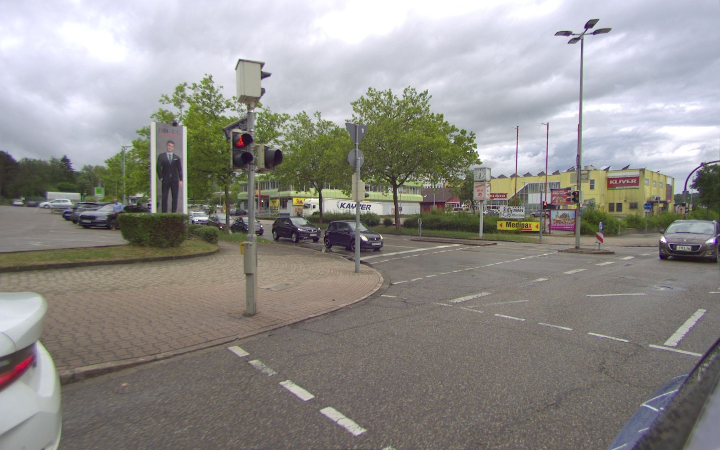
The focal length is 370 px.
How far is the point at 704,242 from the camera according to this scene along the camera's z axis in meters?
14.0

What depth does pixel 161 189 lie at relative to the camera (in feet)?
58.3

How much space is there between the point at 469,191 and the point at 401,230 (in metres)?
7.54

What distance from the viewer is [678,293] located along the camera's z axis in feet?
25.8

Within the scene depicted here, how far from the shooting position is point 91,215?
20891 mm

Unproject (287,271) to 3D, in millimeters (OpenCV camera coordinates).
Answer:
(-1967, 1426, 10817)

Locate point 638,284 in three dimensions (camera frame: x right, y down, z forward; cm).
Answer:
(686, 148, 902)

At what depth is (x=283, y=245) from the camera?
20.8m

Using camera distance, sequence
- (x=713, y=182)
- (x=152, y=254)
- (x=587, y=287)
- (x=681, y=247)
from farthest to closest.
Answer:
(x=713, y=182), (x=681, y=247), (x=152, y=254), (x=587, y=287)

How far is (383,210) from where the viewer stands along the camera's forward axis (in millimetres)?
78704

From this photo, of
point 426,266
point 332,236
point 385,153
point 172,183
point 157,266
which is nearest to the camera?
point 157,266

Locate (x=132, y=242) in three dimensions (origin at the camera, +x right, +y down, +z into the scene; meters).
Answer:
(-6.99, 0.65, 11.67)

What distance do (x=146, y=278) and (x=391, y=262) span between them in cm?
870

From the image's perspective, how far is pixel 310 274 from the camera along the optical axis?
10.6 metres

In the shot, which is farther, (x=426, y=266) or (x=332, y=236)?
(x=332, y=236)

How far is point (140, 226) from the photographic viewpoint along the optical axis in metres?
11.3

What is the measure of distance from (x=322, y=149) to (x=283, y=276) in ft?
93.3

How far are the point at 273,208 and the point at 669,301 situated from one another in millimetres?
66617

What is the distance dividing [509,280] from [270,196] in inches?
2513

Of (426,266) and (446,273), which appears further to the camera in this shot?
(426,266)

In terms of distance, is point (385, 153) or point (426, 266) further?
point (385, 153)

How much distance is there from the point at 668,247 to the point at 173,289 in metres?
17.8

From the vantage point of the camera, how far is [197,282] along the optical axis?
8313mm
